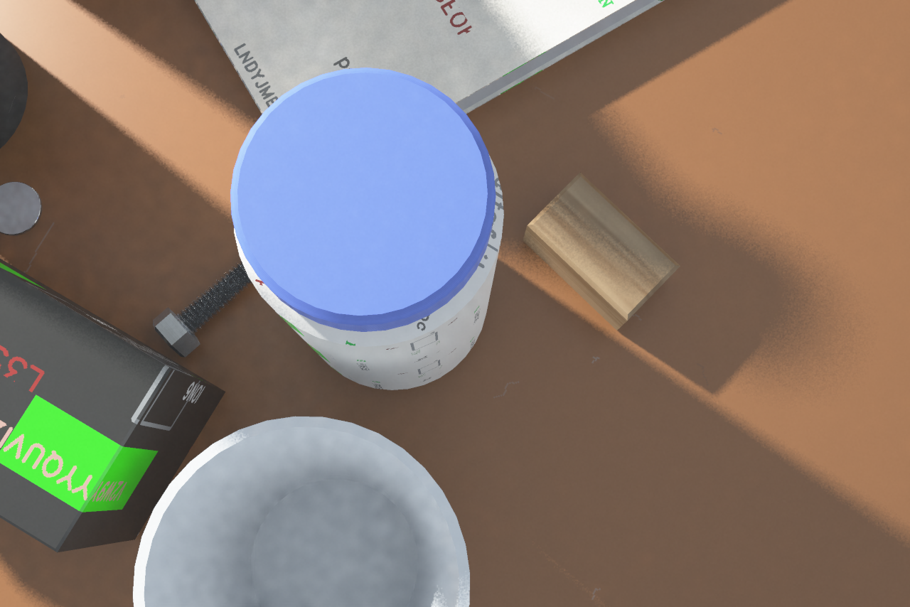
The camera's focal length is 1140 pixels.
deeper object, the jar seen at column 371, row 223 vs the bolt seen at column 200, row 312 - the bolt
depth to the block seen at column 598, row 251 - 0.390 meters
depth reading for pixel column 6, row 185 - 0.419 meters
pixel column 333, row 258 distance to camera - 0.262 meters
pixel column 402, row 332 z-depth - 0.277 meters
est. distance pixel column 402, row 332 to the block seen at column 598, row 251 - 0.131 meters
